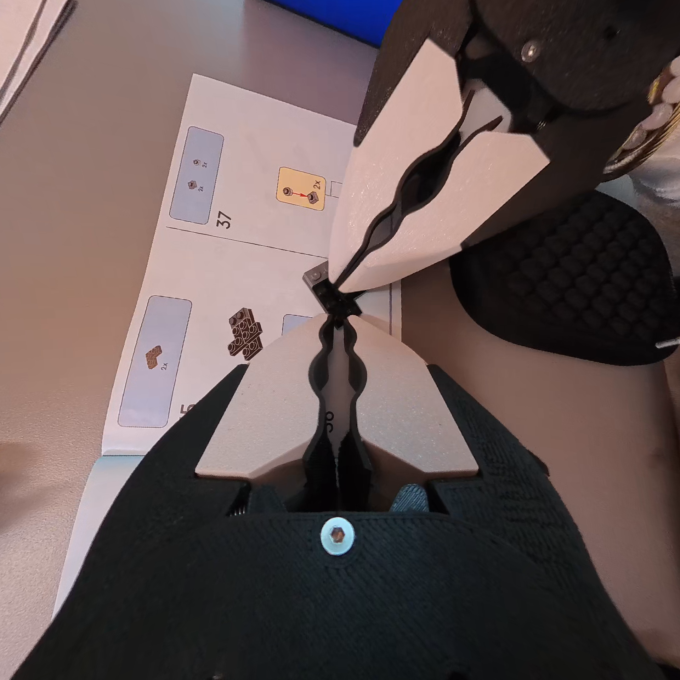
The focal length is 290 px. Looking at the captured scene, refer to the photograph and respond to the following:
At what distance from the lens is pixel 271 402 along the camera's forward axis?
3.20 inches

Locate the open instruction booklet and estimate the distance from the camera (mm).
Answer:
(235, 257), 141 mm

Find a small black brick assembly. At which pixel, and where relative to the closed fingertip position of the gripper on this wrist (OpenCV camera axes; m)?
(333, 294), offset (-0.003, -0.014, 0.006)

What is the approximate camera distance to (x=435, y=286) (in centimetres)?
17.1

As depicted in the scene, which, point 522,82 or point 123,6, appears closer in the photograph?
point 522,82

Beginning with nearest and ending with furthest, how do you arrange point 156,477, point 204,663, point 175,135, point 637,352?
point 204,663
point 156,477
point 175,135
point 637,352

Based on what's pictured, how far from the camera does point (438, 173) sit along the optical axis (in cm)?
15.2

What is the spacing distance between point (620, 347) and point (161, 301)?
261 mm

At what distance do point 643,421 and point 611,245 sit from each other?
122 mm

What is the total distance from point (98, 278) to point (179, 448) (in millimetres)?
99

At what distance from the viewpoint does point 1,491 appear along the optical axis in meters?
0.10

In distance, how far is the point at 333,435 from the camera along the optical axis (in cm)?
13.4

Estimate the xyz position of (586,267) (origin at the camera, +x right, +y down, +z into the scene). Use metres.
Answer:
(0.158, -0.046, 0.183)

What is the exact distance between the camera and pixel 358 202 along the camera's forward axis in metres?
0.12

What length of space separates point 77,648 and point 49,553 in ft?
0.31

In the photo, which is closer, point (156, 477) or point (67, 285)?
point (156, 477)

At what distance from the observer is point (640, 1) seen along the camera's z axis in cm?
8.7

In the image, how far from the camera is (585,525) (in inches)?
6.41

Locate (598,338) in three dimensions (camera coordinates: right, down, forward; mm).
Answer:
(157, -1, 173)
